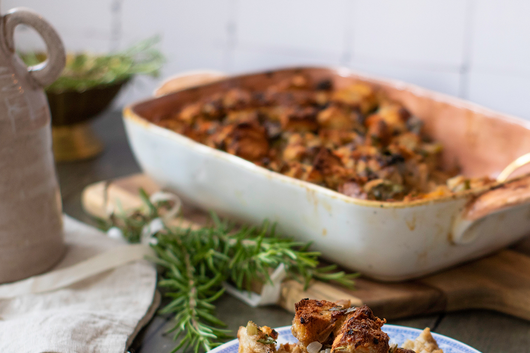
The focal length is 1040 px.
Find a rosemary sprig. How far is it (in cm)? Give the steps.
Location: (215, 266)
Edge pixels: (104, 229), (354, 275)
Size in the image = sqrt((354 - 104)**2 + (275 - 229)**2) = 254 px
True size ~ 17.4 cm
Depth = focal length * true size / size in the image = 1040 * 17.4 / 254 = 71.2 cm
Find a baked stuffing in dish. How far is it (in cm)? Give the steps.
Location: (324, 137)
Edge pixels: (162, 118), (466, 179)
Size in the image = sqrt((466 - 162)**2 + (179 - 118)**2) = 310 px
True size ~ 24.2 cm
Depth = focal length * true size / size in the image = 1040 * 24.2 / 310 = 81.2 cm
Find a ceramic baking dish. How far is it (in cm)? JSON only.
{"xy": [348, 216], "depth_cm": 67.2}
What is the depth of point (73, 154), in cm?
96.4
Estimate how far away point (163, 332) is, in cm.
67.3
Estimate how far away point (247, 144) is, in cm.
76.5
